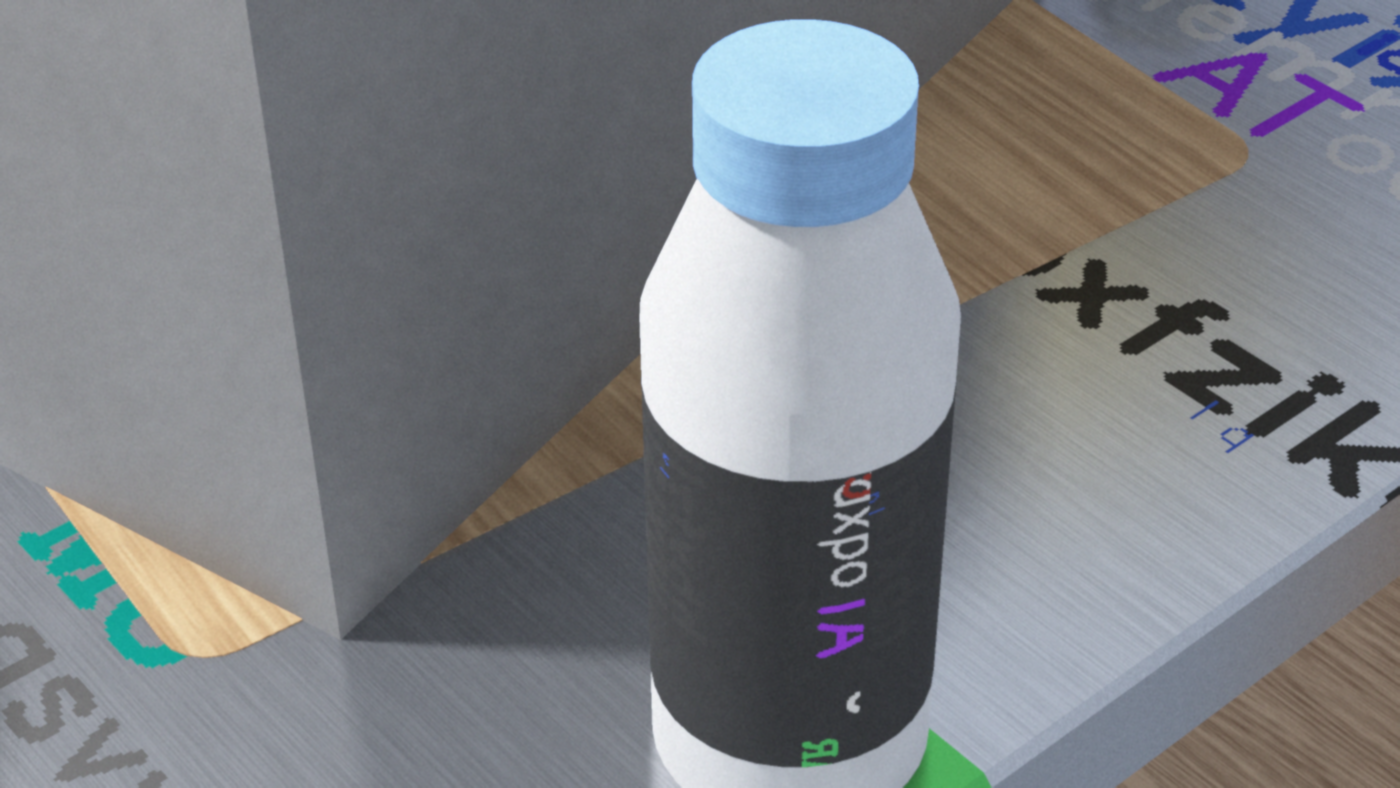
The 3D distance between pixel [678, 184] and the bottle near [797, 423] comes to 14.1 cm.
Pixel [899, 0] sits deeper in the scene than the bottle near [797, 423], by 18.8 cm.
From the lens, pixel [876, 707] is about 38.3 cm away.
Seen from the camera, of pixel [494, 105] and pixel [853, 64] the further one is pixel [494, 105].
From the camera's viewpoint, the closer of pixel [198, 142] and pixel [678, 184] is pixel [198, 142].
The depth of pixel [963, 591] is 43.6 cm.
The vector from pixel [198, 142] to pixel [899, 0] has a length of 20.2 cm.
A string stretched from pixel [876, 707] to pixel [963, 591] would measure 5.8 cm.
